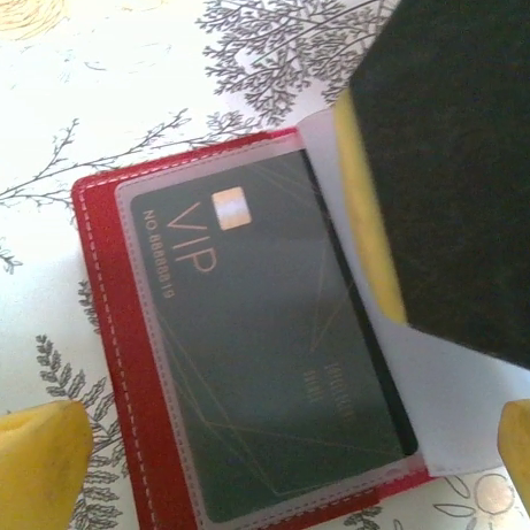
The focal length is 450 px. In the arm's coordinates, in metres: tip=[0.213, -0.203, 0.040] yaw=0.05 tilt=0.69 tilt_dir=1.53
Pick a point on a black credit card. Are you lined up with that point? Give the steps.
Black credit card: pixel (266, 359)
Spot straight below the gripper: (305, 409)
Error right in the image ≈ -0.010 m
Error up in the image ≈ 0.013 m
Image right, in the arm's axes = (cos(yaw), sin(yaw)) = (cos(0.05), sin(0.05)) = (0.999, 0.050)
Image up, in the arm's axes = (-sin(yaw), cos(yaw)) = (-0.050, 0.999)
Move = error right × image right + error up × image up = -0.010 × (0.999, 0.050) + 0.013 × (-0.050, 0.999) = (-0.011, 0.012) m
New position = tip + move = (0.213, -0.203) + (-0.011, 0.012) = (0.202, -0.191) m
Length of the move = √((-0.011)² + 0.012²) = 0.016 m
Lined up (within 0.02 m)? 0.016 < 0.02, so yes
